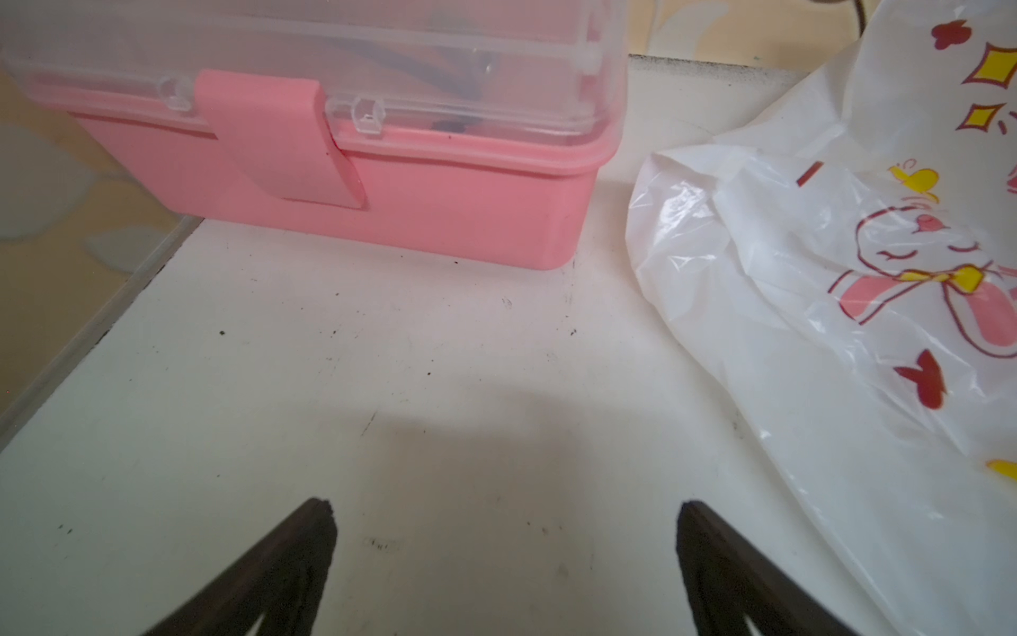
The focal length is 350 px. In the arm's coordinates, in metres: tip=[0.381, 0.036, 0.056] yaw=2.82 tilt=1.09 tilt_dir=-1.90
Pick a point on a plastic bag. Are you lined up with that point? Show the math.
Plastic bag: pixel (821, 237)
Going straight down, the gripper lands at: (504, 536)
Error right in the image ≈ 0.148 m
Error up in the image ≈ 0.110 m
Image right, in the arm's axes = (cos(yaw), sin(yaw)) = (cos(2.82), sin(2.82)) = (-0.949, 0.316)
Image up, in the arm's axes = (-sin(yaw), cos(yaw)) = (-0.316, -0.949)
Move = error right × image right + error up × image up = 0.148 × (-0.949, 0.316) + 0.110 × (-0.316, -0.949) = (-0.175, -0.058) m
Goal = tip + move = (0.381, 0.036) + (-0.175, -0.058) = (0.206, -0.022) m
Length of the move = √((-0.175)² + (-0.058)²) = 0.184 m
Lined up (within 0.02 m)? 0.184 ≥ 0.02, so no
